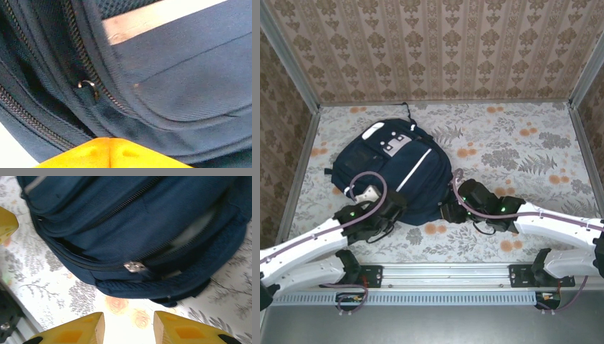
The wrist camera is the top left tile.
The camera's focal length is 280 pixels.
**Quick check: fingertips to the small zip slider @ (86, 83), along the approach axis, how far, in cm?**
about 3.2 centimeters

